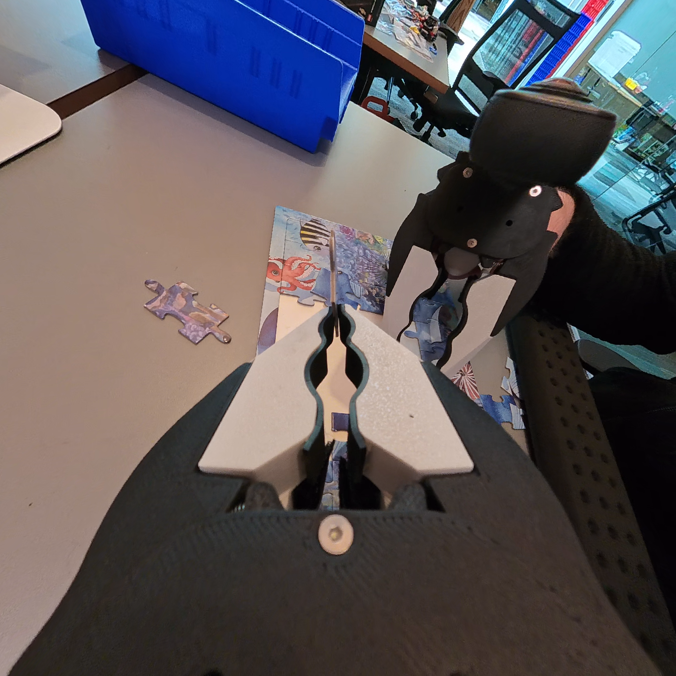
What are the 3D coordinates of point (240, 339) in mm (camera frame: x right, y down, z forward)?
(-75, 1, 217)

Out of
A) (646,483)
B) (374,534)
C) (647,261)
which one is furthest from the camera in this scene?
(647,261)

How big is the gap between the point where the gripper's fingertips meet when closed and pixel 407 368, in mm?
68

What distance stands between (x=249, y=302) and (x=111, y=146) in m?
0.201

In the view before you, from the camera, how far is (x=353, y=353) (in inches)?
3.96

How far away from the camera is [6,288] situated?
0.579 ft

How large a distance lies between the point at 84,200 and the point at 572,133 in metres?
0.311

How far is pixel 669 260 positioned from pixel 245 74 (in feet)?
1.668

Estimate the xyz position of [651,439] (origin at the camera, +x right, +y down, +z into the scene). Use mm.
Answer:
(302, 98, 273)

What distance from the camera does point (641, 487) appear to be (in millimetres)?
267

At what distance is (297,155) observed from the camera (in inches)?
14.41

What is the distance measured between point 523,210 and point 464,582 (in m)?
0.195

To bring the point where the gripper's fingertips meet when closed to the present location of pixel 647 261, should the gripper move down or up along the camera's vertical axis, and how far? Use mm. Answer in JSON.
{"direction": "up", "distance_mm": 66}

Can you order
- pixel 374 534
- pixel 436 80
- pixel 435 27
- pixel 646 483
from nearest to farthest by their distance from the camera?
pixel 374 534
pixel 646 483
pixel 436 80
pixel 435 27

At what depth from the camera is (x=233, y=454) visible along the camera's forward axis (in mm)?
66

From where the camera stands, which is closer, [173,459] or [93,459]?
[173,459]

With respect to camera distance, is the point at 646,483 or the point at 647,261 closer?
the point at 646,483

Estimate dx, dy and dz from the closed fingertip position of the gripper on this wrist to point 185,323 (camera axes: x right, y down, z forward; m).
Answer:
(-0.111, 0.005, 0.055)

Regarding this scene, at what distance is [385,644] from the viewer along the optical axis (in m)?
0.038

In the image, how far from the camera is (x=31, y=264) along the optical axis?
0.619 feet

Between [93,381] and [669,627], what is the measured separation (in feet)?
1.430

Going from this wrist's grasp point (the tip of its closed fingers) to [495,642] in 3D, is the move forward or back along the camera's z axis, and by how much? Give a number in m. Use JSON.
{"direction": "back", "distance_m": 0.113}

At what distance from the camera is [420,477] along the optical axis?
2.45 inches

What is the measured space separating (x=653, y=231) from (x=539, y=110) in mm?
4362

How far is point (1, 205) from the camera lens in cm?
19.9

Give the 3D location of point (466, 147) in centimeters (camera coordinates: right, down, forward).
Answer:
(126.2, -186.9, 278.1)

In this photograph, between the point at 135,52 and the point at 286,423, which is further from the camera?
the point at 135,52
